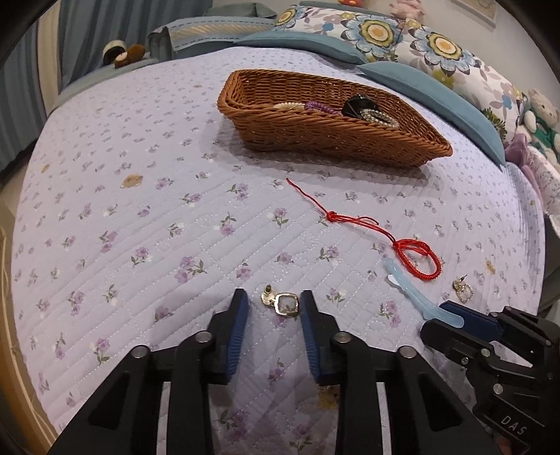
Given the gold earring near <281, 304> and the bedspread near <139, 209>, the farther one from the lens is the bedspread.
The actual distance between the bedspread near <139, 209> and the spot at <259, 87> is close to 0.258 metres.
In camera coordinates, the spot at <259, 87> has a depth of 0.285 metres.
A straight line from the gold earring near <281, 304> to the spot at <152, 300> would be 0.077 metres long.
